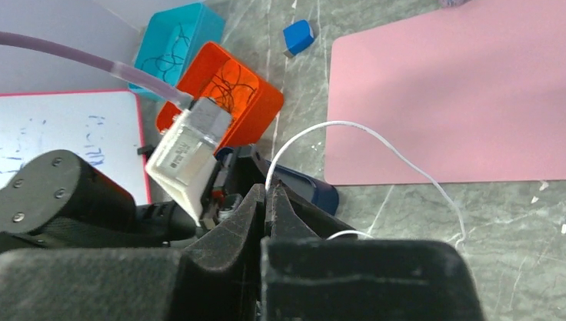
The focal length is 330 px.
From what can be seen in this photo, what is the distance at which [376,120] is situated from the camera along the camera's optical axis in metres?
0.42

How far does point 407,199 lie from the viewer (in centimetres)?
37.5

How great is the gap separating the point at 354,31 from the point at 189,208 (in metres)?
0.37

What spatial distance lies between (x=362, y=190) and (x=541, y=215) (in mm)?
175

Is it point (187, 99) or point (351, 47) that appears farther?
point (351, 47)

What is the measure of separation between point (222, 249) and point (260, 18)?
1.931 ft

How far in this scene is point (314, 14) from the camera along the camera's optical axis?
1.722 ft

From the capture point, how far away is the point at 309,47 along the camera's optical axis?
51.3cm

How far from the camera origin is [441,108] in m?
0.38

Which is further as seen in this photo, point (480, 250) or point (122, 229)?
point (480, 250)

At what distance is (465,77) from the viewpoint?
369 mm

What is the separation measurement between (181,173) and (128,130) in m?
0.53

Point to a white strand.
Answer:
[368, 130]

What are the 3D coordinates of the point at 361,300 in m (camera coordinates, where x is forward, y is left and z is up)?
(0.031, -0.007, -0.013)

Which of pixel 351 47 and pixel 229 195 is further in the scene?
pixel 351 47

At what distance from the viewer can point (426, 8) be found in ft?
1.37

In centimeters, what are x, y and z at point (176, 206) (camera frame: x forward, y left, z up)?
(25.9, 8.3, -3.6)

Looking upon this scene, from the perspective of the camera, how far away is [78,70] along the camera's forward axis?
0.77 metres
